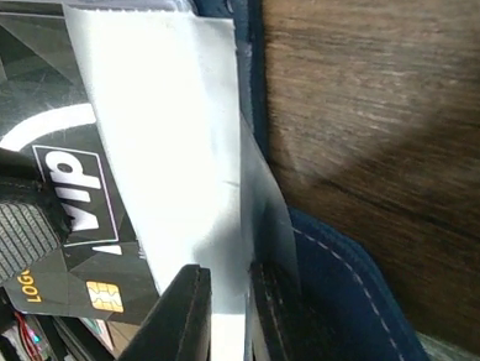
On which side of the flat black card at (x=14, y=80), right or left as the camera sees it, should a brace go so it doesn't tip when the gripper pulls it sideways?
right
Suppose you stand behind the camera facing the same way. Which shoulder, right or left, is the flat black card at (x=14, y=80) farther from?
right
